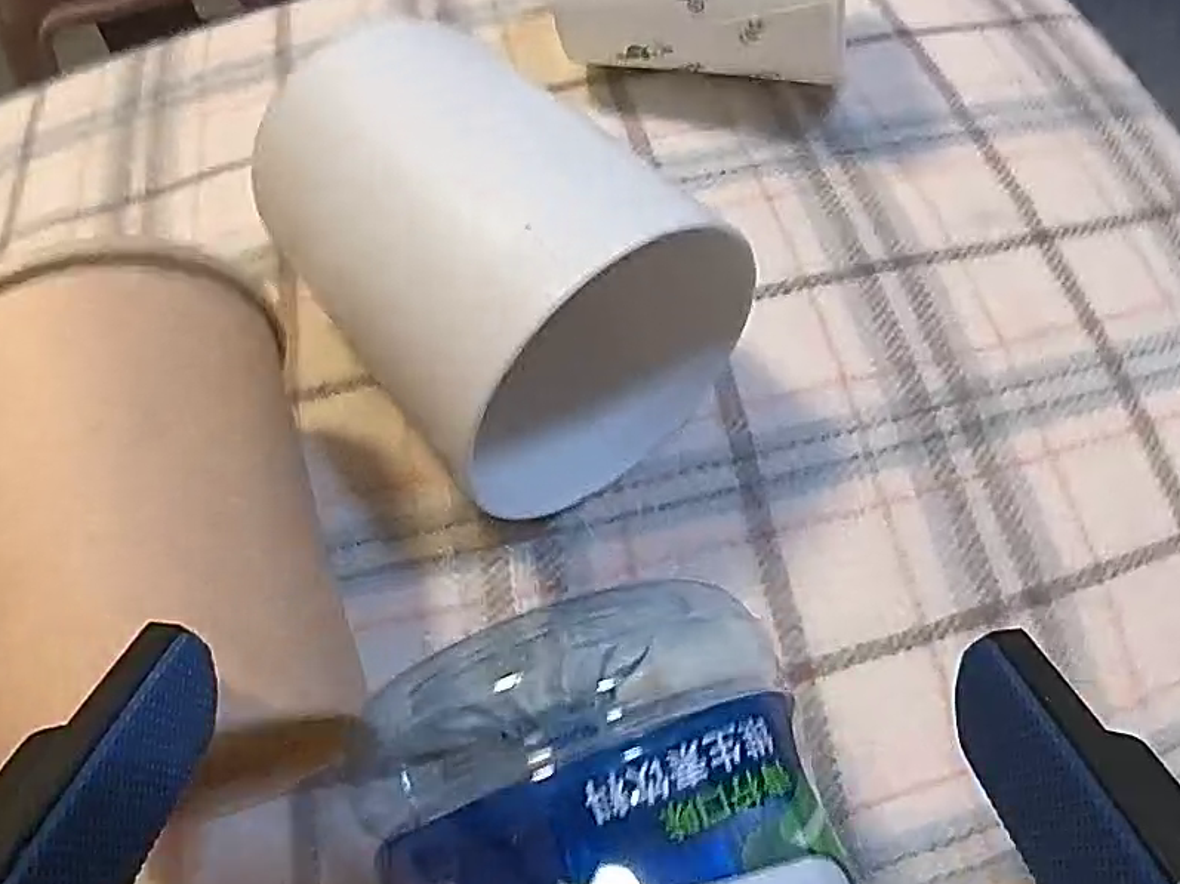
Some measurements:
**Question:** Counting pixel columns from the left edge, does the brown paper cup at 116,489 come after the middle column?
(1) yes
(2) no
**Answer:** (2)

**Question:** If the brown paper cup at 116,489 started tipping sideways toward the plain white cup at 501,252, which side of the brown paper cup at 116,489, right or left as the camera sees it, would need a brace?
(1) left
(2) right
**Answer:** (2)

